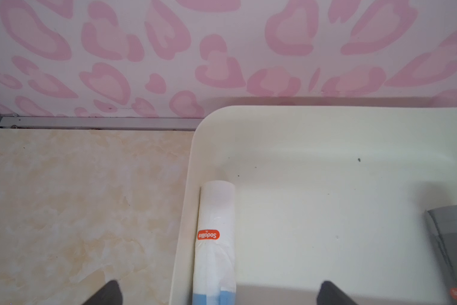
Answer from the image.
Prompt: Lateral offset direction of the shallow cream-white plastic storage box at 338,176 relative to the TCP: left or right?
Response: right

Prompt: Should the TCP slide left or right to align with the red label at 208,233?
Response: left

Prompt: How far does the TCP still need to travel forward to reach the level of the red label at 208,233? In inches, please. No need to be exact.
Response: 4 in

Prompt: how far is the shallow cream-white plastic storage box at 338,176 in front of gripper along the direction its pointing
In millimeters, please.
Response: 184 mm

